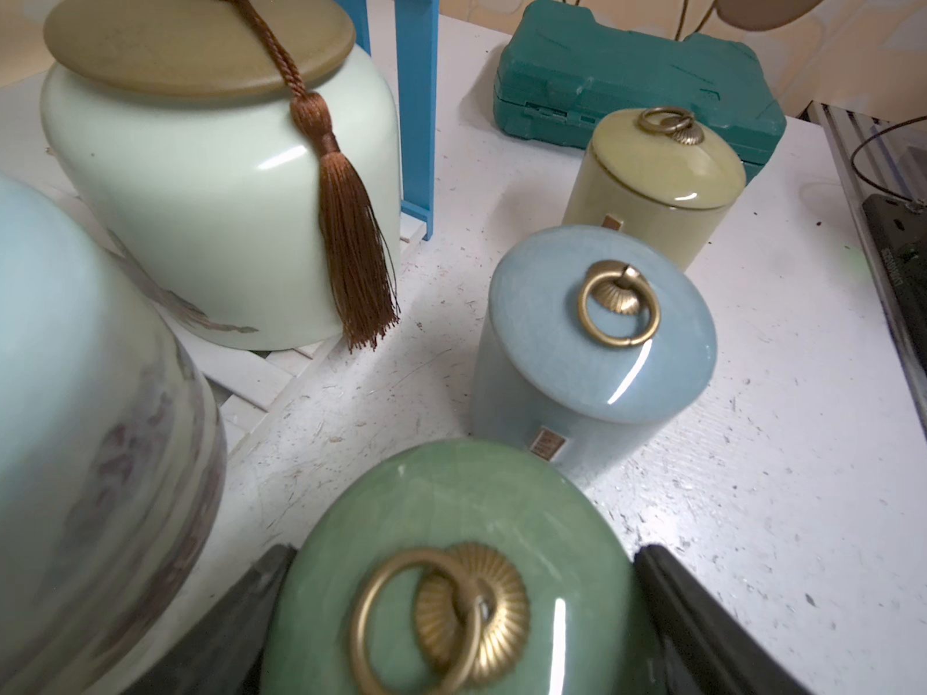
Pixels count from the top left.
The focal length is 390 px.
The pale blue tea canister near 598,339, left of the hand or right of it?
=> Right.
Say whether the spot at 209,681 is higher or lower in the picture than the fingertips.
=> Lower.
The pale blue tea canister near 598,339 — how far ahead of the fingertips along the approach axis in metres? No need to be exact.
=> 0.04 metres.
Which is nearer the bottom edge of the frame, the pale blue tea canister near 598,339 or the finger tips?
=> The finger tips.
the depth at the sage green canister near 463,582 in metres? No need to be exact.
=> 0.07 metres.
